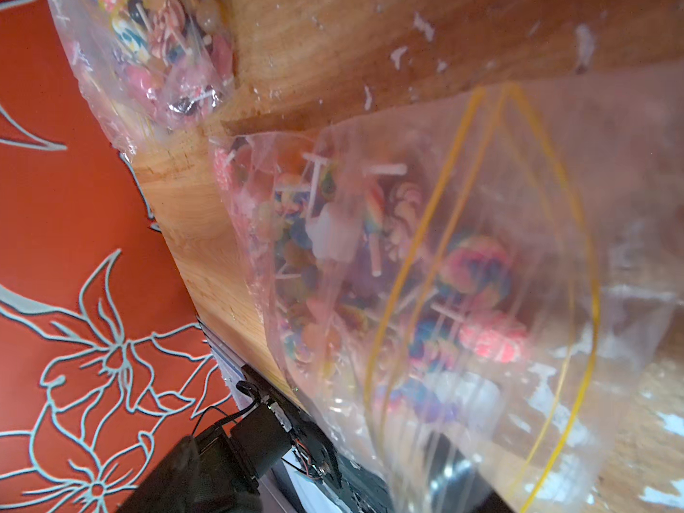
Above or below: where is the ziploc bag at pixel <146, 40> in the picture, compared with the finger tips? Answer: above
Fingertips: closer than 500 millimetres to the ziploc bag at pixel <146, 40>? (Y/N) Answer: Y
